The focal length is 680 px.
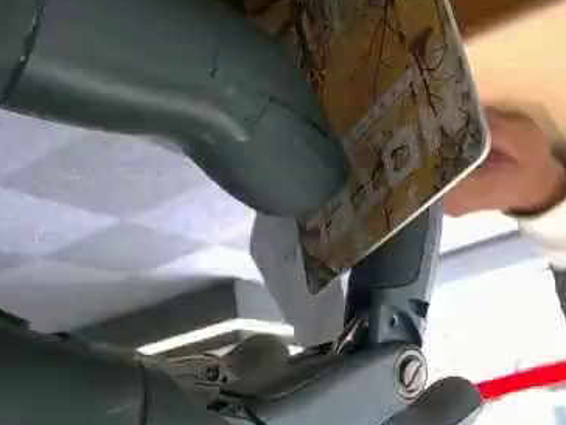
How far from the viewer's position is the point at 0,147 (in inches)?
79.83

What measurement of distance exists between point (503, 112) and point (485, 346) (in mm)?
3667

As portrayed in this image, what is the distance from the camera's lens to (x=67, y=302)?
374.3 centimetres

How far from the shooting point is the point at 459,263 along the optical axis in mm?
3587

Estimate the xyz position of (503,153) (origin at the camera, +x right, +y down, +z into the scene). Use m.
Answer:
(0.156, -0.042, 0.462)

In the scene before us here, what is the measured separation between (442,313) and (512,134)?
376.0 cm

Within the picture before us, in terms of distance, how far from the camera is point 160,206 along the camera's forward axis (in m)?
2.600

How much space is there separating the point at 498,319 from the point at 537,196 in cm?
357.0

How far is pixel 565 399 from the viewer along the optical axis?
3440mm

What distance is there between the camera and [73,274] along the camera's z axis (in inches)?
128.70

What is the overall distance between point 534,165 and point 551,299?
3496mm

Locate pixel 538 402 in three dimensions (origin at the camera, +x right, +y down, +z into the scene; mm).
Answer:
(1407, 1045, 3540)

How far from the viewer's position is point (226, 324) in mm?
3702

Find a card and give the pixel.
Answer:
(389, 101)

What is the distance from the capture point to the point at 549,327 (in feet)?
11.964
